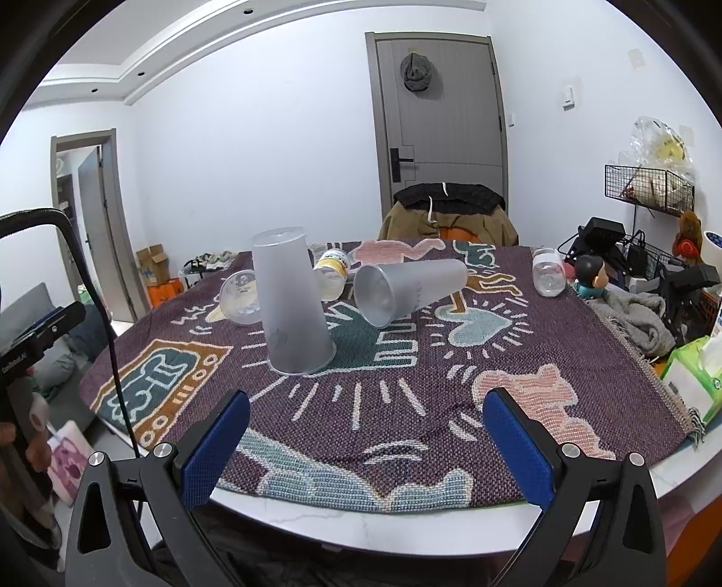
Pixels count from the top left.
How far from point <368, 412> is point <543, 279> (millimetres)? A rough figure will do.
Measured in 3D, the distance from point <543, 279> to point <368, 412> is 372mm.

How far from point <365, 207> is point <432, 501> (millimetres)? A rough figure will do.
Measured in 3D, the distance from point <432, 501> to point <365, 207> is 1863mm.

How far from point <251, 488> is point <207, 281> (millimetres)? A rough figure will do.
Measured in 3D, the distance from point <207, 281> to point <251, 488> is 521mm.

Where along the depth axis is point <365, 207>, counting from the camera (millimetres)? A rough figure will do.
Point <365, 207> appears at a camera distance of 1817mm.

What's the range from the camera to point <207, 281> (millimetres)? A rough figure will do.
Point <207, 281> lies at roughly 565mm from the camera.

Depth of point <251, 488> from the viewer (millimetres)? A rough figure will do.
The z-distance from the camera to point <251, 488> is 172mm.

